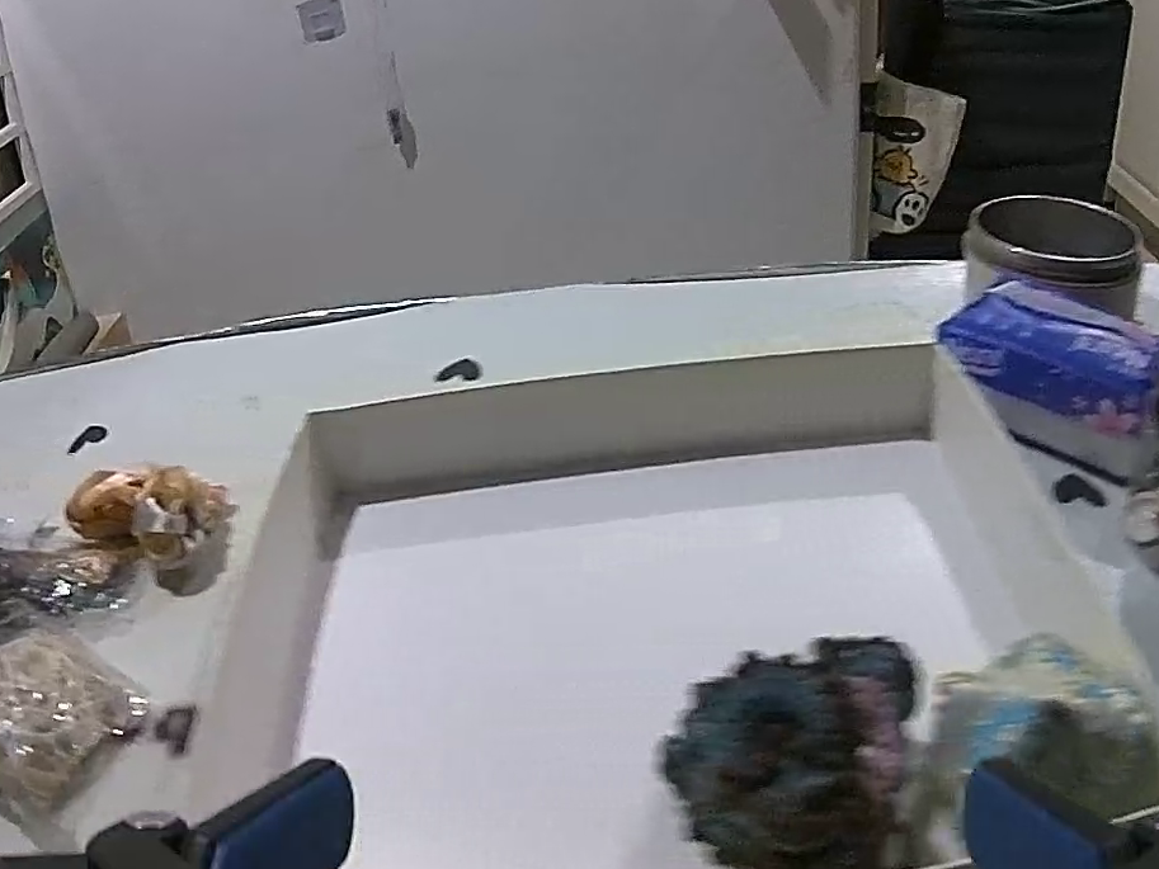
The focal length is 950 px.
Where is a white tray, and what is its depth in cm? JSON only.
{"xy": [1016, 464], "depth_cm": 38.0}
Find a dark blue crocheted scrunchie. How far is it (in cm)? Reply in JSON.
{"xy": [794, 744], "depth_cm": 27.9}
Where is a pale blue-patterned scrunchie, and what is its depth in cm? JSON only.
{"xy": [1054, 725], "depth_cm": 25.3}
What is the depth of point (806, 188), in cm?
120.3
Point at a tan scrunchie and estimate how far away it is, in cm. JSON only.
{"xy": [146, 503], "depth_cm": 42.0}
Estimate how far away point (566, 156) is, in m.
1.15
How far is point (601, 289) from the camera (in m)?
0.62
